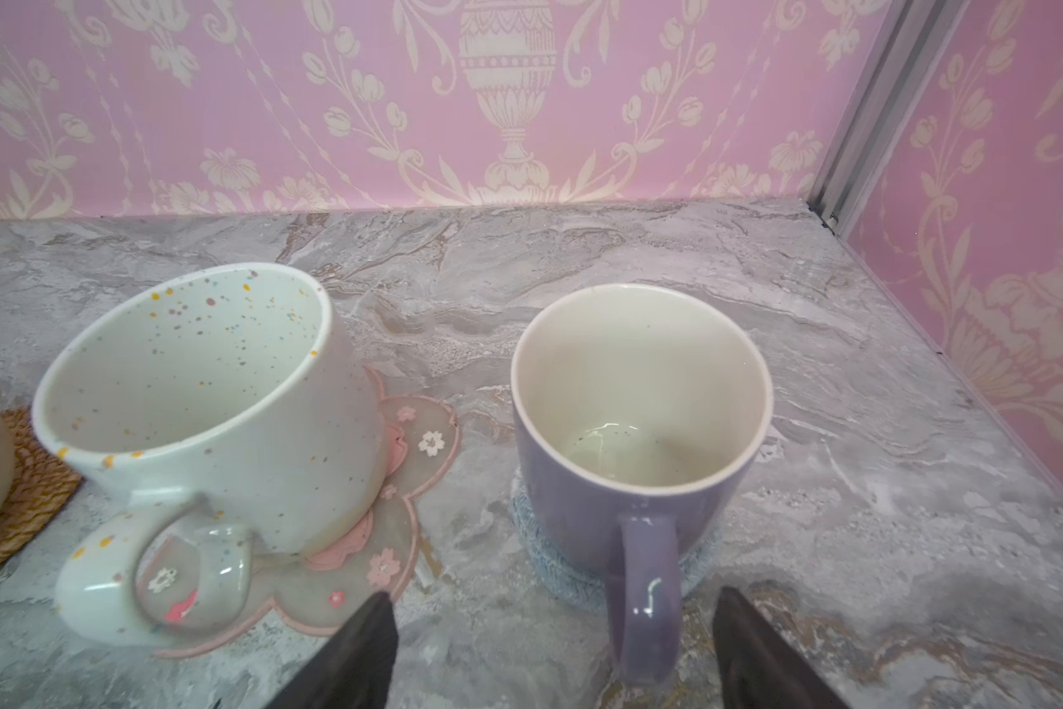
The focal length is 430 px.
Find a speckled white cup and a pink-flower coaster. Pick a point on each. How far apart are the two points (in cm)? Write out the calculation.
Speckled white cup: pixel (208, 401), depth ≈ 19.7 cm
Pink-flower coaster: pixel (313, 591), depth ≈ 18.7 cm
Gap in the image plane ≈ 9.4 cm
Depth gap = 19.7 - 18.7 = 1.0 cm
Total distance = √(gap in the image plane² + depth gap²) = √(9.4² + 1.0²) = 9.5 cm
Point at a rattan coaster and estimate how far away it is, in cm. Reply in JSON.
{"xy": [43, 478], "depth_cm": 22.1}
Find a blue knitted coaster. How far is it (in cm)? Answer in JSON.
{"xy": [575, 586], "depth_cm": 18.3}
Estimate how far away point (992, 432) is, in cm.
23.6
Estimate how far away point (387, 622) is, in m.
0.093
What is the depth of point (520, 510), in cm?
20.8
